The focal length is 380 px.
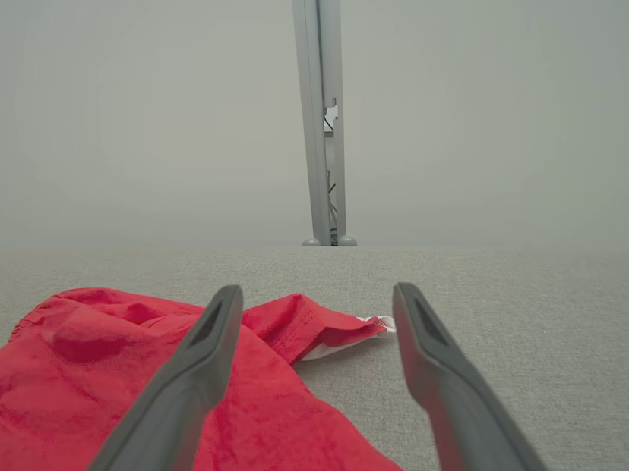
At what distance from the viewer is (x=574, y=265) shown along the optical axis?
0.39m

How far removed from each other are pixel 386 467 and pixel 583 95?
2.169 ft

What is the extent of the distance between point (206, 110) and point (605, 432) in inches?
27.43

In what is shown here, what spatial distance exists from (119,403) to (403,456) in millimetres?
160

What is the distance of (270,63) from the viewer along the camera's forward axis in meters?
0.65

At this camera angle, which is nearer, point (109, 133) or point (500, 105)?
point (500, 105)

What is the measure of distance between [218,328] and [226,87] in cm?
66.0

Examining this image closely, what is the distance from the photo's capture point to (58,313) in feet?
0.92

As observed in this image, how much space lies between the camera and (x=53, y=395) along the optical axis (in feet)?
0.69

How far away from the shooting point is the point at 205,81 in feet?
2.20

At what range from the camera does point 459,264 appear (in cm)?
39.5

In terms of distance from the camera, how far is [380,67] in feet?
2.07

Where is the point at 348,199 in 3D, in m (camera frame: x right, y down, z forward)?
(0.066, -0.070, 0.735)

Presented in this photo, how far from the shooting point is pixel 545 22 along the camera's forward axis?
56.4 cm

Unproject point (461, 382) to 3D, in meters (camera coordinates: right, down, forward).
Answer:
(0.029, 0.029, 0.072)

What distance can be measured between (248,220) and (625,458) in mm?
671

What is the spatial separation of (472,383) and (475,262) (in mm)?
355

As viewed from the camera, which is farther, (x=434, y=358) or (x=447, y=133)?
(x=447, y=133)

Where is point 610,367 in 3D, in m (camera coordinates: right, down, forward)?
(0.207, 0.092, 0.251)

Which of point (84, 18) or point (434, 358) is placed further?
point (84, 18)

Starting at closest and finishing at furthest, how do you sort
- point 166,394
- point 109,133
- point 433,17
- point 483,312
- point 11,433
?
point 166,394 < point 11,433 < point 483,312 < point 433,17 < point 109,133

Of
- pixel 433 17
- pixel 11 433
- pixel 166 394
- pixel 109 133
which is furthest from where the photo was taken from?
pixel 109 133

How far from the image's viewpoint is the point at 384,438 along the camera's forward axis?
209 millimetres
